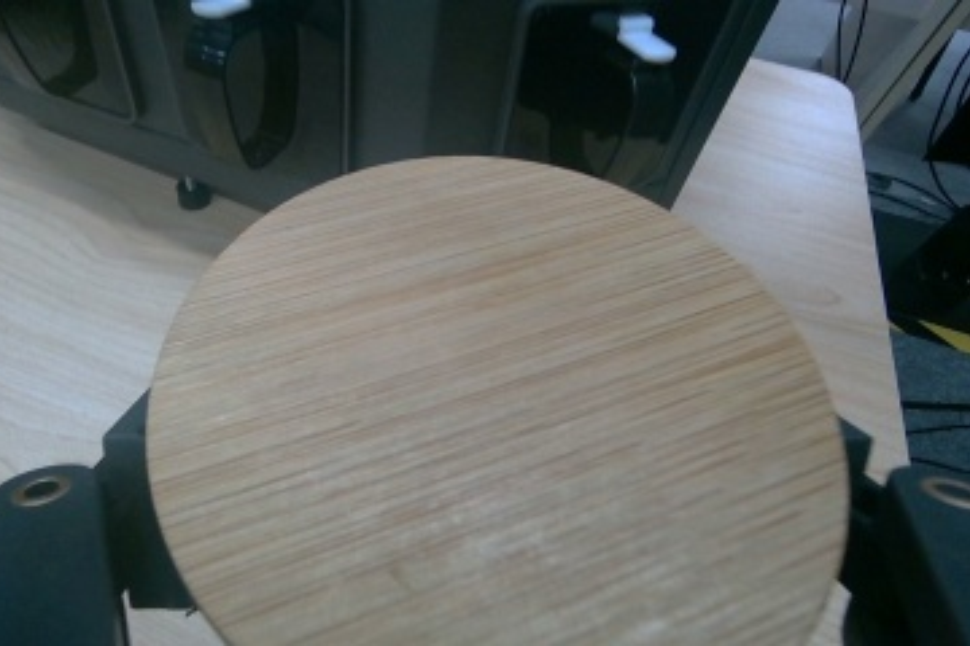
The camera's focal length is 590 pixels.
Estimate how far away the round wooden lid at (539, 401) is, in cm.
6.7
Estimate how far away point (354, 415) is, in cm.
6.4
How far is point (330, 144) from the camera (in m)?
0.215
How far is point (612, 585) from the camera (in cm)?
5.5
